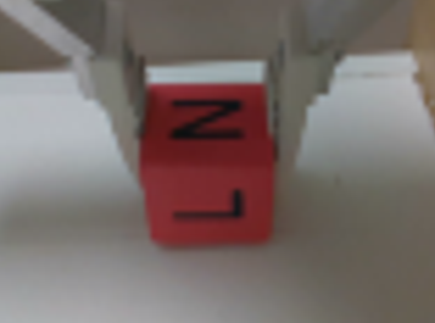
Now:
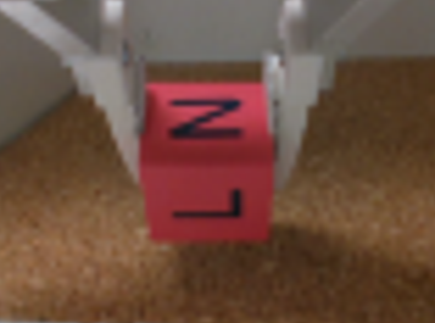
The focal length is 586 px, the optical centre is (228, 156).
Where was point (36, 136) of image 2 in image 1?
out of view
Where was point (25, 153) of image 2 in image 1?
out of view
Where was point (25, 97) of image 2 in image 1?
out of view
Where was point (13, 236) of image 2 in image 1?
out of view
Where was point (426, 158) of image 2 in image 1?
out of view
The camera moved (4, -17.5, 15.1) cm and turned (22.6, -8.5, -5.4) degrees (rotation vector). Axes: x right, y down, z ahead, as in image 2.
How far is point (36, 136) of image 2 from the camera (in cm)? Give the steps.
Same point in image 1: out of view, so can't triangulate
Depth by eye: about 32.2 cm
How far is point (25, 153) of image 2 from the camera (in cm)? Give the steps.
Same point in image 1: out of view, so can't triangulate
Depth by eye: about 30.0 cm
